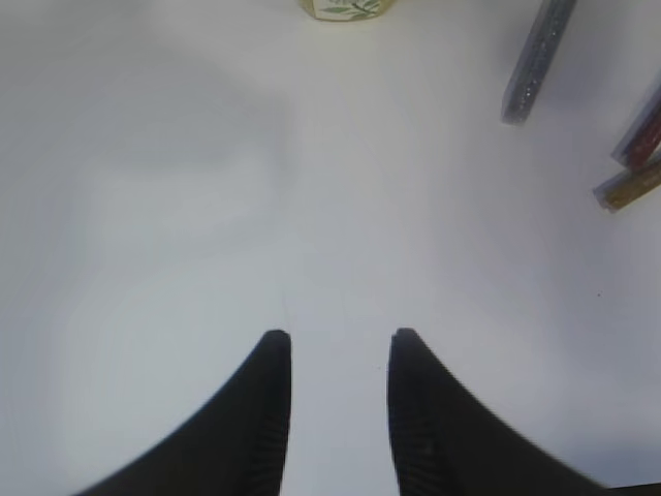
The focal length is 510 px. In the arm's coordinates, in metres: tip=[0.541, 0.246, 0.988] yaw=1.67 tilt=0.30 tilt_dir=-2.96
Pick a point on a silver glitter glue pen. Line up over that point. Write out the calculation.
Silver glitter glue pen: pixel (554, 16)
Going straight down, the gripper lands at: (343, 261)
Error right in the picture ≈ 0.129 m
Error up in the picture ≈ 0.157 m
Picture right, in the arm's axes = (cos(yaw), sin(yaw)) = (cos(1.67), sin(1.67)) = (-0.099, 0.995)
Picture up, in the arm's axes = (-sin(yaw), cos(yaw)) = (-0.995, -0.099)
Move = error right × picture right + error up × picture up = 0.129 × (-0.099, 0.995) + 0.157 × (-0.995, -0.099) = (-0.169, 0.113) m
New position = tip + move = (0.541, 0.246) + (-0.169, 0.113) = (0.372, 0.359) m
Length of the move = √((-0.169)² + 0.113²) = 0.203 m
Lined up before moving (within 0.02 m)? 0.203 ≥ 0.02, so no
